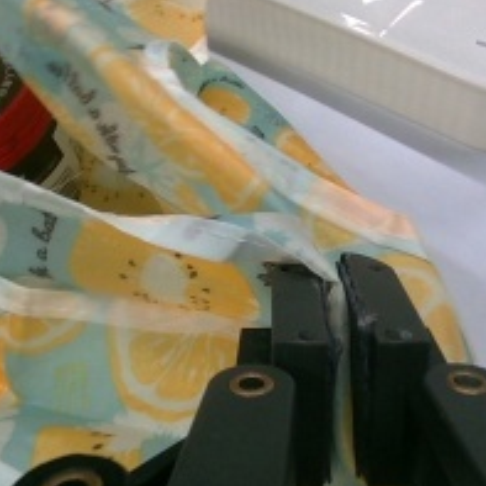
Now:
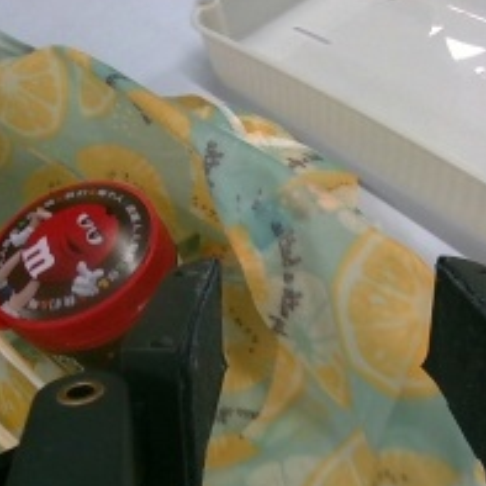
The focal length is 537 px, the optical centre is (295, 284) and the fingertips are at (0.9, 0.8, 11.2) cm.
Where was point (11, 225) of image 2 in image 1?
out of view
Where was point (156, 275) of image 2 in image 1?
[33, 111]
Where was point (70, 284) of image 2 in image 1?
out of view
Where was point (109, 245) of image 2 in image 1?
out of view
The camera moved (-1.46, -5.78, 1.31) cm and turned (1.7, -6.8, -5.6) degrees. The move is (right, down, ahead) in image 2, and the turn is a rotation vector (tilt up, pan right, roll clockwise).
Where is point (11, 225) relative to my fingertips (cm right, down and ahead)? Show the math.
In image 1: out of view, so can't triangulate
Depth ≈ 19.3 cm
Right of the camera = (x - centre x) × depth / focal length = (11 - 295) × 19.3 / 537 = -10.2 cm
Down from the camera = (y - centre y) × depth / focal length = (225 - 284) × 19.3 / 537 = -2.1 cm
From the fingertips = (right, down, depth) - fingertips = (-10.2, -2.1, 19.3) - (0.9, 0.8, 11.2) = (-11.1, -2.9, 8.1) cm
If I closed now, would that point be between the fingertips? no
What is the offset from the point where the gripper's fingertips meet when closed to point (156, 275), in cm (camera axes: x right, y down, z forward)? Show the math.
In image 1: (33, 111)
Lens distortion: small
Without the rotation = (33, 111) rotated by (-1.7, 6.8, 5.6) degrees = (126, 116)
Shift in y = 116 - 275 = -159 px
Pixels from centre = 116 - 284 = -168 px
Depth = (focal length × move down - pixels from centre × move ahead) / shift = (537 × (-5.78) - (-168) × 1.31) / (-159) = (-3103.86 - (-220.08)) / (-159) = -2883.78 / (-159) = 18.1 cm
Right of the camera = (x - centre x) × depth / focal length = (156 - 295) × 18.1 / 537 = -4.7 cm
Down from the camera = (y - centre y) × depth / focal length = (275 - 284) × 18.1 / 537 = -0.3 cm
From the fingertips = (right, down, depth) - fingertips = (-4.7, -0.3, 18.1) - (0.9, 0.8, 11.2) = (-5.6, -1.1, 6.9) cm
If I closed now, would that point be between the fingertips? no
